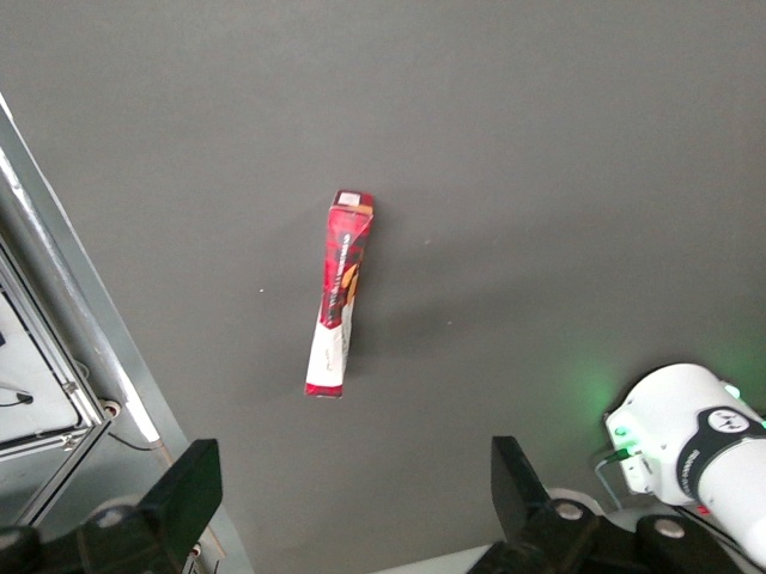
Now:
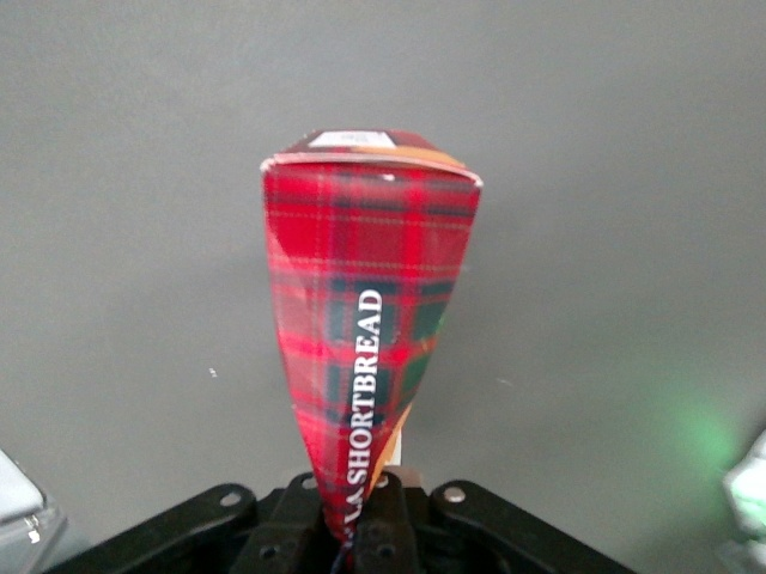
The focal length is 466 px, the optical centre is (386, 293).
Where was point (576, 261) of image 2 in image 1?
[504, 248]
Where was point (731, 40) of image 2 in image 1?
[605, 121]
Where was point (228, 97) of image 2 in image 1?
[297, 124]
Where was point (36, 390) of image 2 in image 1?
[153, 290]
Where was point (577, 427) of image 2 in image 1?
[501, 366]
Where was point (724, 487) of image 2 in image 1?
[606, 424]
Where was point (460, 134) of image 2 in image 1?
[434, 159]
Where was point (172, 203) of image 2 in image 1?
[256, 182]
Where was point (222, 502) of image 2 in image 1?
on the gripper
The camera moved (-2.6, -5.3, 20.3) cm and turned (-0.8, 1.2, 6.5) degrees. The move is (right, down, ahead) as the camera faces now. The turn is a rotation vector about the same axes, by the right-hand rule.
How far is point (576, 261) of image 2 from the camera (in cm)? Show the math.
In image 1: (504, 248)
Lens distortion: small
With the camera's turn undone = (504, 248) rotated by (0.8, -1.2, -6.5) degrees = (488, 229)
Parallax in x = 488 - 576 = -88 px
Pixels from centre = 488 - 386 = 102 px
Depth = (focal length * move right - pixels from centre * move ahead) / parallax = (466 * (-2.6) - 102 * 20.3) / (-88) = (-1211.6 - 2070.6) / (-88) = -3282.2 / (-88) = 37.3 cm
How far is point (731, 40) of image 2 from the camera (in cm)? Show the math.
In image 1: (605, 121)
Lens distortion: small
With the camera's turn undone = (605, 121) rotated by (0.8, -1.2, -6.5) degrees = (573, 92)
Parallax in x = 573 - 731 = -158 px
Pixels from centre = 573 - 386 = 187 px
Depth = (focal length * move right - pixels from centre * move ahead) / parallax = (466 * (-2.6) - 187 * 20.3) / (-158) = (-1211.6 - 3796.1) / (-158) = -5007.7 / (-158) = 31.7 cm
